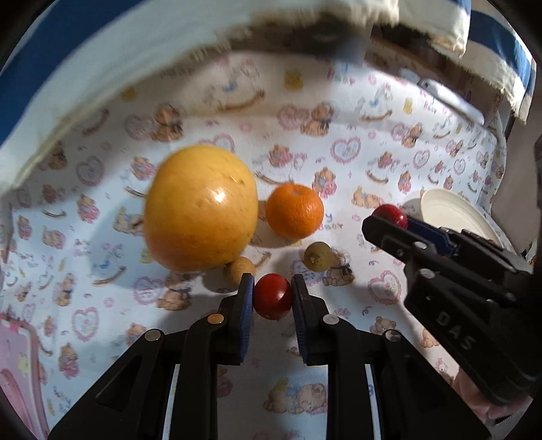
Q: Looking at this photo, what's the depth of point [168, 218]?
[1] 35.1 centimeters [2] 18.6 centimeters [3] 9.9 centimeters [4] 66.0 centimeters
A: [3]
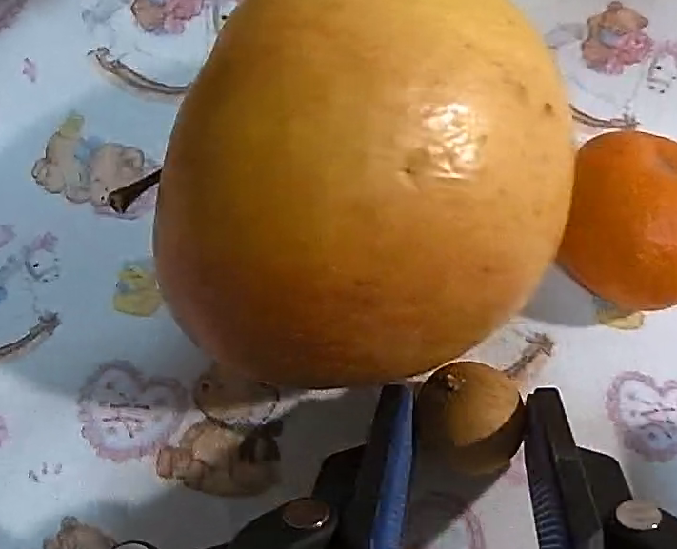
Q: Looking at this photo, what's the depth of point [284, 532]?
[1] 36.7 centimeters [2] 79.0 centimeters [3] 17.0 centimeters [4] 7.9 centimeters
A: [4]
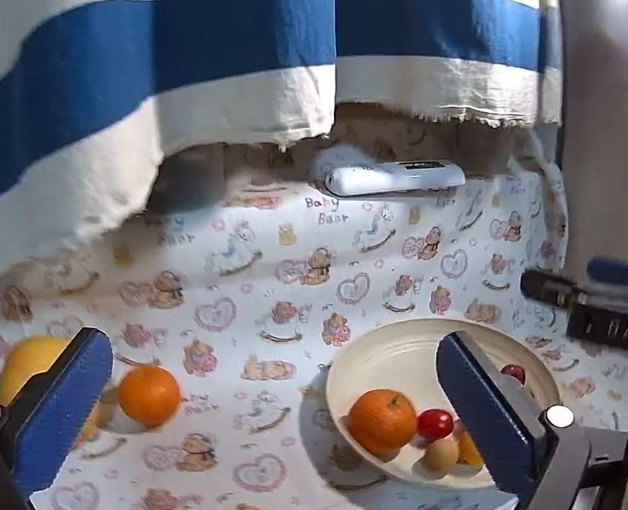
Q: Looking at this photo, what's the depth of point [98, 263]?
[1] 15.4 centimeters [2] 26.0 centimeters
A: [2]
